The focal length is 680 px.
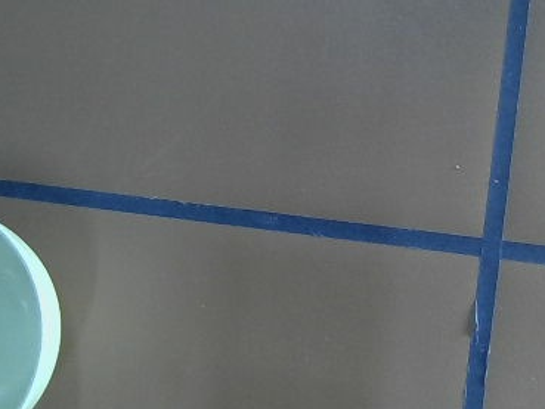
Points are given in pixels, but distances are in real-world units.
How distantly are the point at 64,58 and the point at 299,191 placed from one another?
6.36 inches

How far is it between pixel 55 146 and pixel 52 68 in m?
0.047

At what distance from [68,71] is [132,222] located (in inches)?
3.86

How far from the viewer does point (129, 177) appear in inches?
15.68

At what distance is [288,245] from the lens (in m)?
0.376

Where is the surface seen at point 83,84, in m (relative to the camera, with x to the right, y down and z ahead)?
(-0.110, -0.070, 0.409)

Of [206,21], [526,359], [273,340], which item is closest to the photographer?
[526,359]

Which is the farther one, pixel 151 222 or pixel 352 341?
pixel 151 222

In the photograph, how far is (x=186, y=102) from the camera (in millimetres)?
396

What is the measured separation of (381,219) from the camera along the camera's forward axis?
368mm

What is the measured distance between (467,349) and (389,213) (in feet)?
0.272

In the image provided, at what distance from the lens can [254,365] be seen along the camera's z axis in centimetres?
37.3

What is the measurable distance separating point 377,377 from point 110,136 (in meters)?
0.203

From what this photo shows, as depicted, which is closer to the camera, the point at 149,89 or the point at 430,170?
the point at 430,170

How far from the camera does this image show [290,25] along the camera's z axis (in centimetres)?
38.9

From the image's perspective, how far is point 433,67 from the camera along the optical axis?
0.371 meters

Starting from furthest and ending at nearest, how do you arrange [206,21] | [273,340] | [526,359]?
[206,21]
[273,340]
[526,359]

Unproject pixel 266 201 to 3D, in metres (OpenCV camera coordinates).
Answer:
(-0.003, -0.002, 0.381)

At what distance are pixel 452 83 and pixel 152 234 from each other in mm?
187

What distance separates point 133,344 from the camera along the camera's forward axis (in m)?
0.388

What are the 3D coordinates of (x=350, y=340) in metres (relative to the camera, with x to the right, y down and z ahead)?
(0.042, 0.073, 0.364)

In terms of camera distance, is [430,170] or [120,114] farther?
[120,114]

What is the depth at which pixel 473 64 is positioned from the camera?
1.203 ft
